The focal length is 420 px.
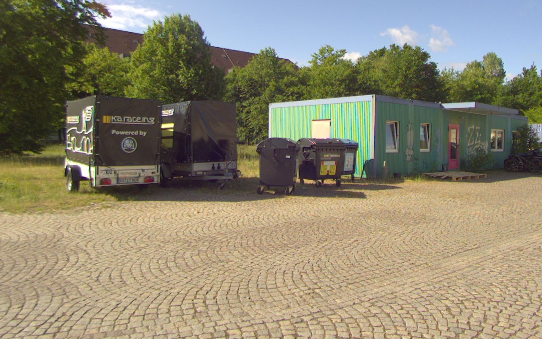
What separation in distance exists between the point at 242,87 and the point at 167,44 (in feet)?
95.2

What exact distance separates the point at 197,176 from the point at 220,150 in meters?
0.99

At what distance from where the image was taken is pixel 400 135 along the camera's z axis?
640 inches

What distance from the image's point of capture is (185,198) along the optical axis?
9.94 metres

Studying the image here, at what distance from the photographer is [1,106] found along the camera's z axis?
22.8m

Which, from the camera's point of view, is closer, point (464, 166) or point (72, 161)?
point (72, 161)

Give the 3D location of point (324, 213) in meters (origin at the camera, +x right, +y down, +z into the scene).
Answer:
(1.06, 0.82, 8.21)

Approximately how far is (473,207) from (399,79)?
51325 millimetres

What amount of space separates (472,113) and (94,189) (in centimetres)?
1757

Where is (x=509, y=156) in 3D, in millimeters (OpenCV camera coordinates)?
(11762, -581, 20141)

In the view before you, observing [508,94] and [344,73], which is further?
[508,94]

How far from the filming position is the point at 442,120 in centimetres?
1832

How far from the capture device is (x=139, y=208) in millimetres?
8542

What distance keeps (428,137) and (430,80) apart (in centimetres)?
4012

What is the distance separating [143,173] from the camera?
1057cm

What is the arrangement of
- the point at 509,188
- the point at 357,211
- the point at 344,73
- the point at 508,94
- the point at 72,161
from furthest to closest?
the point at 508,94 > the point at 344,73 > the point at 509,188 > the point at 72,161 > the point at 357,211

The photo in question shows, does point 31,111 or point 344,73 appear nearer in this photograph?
point 31,111

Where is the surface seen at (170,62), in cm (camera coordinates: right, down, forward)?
(-875, -898, 3638)

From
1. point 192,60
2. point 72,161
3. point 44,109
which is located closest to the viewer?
point 72,161

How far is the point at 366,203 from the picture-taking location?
31.1 feet

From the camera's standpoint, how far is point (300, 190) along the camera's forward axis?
11.3 m

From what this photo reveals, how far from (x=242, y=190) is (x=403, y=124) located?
8.21m

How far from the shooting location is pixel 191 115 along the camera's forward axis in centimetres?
1151
